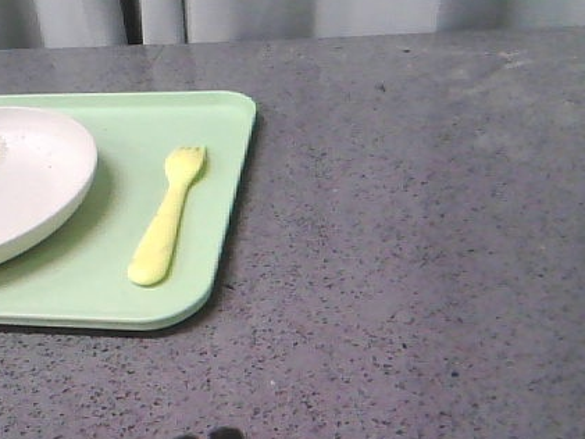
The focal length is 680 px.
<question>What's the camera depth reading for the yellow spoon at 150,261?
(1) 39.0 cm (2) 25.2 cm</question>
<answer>1</answer>
